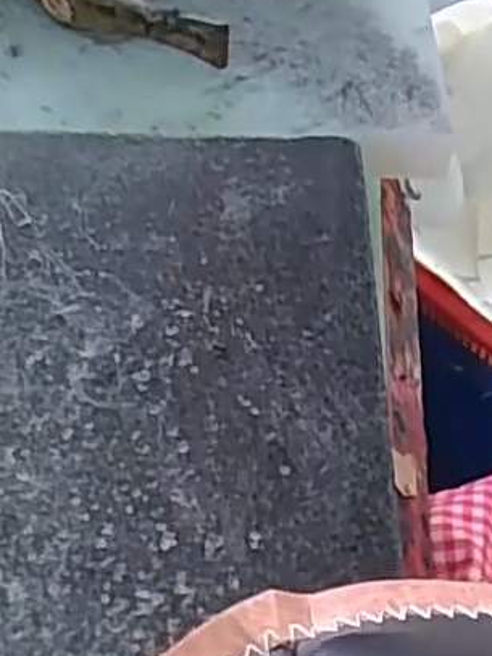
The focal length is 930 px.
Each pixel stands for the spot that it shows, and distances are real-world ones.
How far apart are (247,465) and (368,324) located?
0.07m

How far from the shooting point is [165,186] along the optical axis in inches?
15.13

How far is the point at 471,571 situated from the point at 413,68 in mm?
232

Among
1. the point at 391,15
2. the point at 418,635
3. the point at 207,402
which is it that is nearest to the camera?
the point at 418,635

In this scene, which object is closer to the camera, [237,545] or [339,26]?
[237,545]

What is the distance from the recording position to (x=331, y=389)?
0.33 metres

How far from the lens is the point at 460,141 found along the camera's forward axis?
871mm

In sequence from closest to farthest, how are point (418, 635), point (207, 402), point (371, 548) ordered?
point (418, 635)
point (371, 548)
point (207, 402)

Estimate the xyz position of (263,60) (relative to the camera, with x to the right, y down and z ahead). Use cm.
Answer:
(0.9, -12.5, 44.0)

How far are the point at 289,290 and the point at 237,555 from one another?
4.24 inches

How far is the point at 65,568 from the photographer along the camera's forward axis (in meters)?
0.29

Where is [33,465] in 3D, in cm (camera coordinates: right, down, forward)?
(-6.9, 4.5, 30.7)

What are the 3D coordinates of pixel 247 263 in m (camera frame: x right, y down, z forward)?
(0.001, -0.025, 0.360)

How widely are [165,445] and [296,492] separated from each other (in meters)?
0.05

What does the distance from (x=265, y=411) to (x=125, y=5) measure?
0.21 meters

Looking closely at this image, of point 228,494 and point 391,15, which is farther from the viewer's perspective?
point 391,15

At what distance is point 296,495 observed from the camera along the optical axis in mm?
301

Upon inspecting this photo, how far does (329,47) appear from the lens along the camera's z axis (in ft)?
1.46

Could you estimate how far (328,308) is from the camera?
0.35m

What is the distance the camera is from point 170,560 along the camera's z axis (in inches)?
11.33

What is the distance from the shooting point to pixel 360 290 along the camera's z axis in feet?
1.16

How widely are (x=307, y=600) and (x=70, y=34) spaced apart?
1.010 feet

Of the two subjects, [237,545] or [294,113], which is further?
[294,113]
